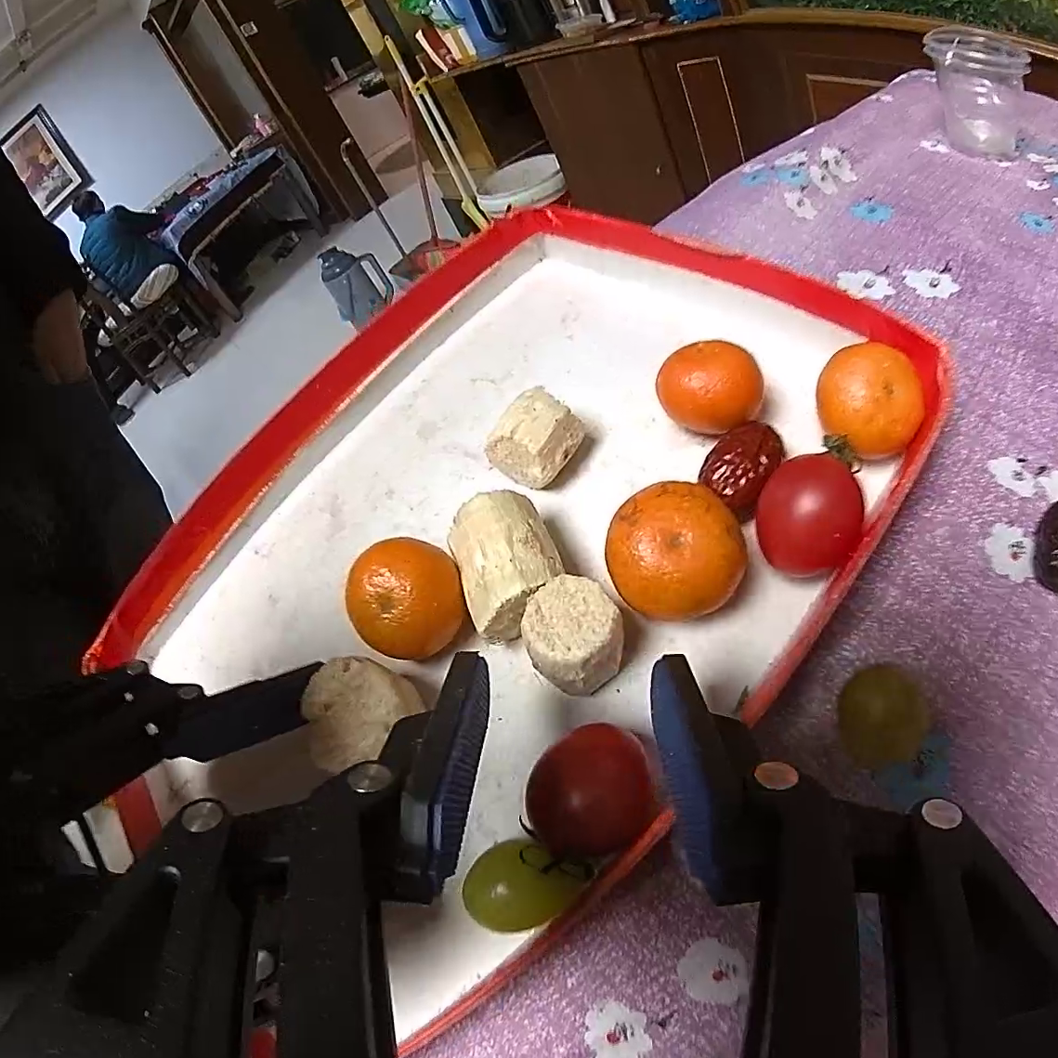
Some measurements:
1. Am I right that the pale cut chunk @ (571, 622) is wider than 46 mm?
no
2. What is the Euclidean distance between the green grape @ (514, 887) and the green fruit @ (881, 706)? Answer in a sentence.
The green fruit @ (881, 706) lies at a distance from the green grape @ (514, 887) of about 93 mm.
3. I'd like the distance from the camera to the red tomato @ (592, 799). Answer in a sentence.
The camera sees the red tomato @ (592, 799) at a depth of 113 mm.
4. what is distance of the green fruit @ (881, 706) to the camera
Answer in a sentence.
From the look of it, the green fruit @ (881, 706) is 111 mm from the camera.
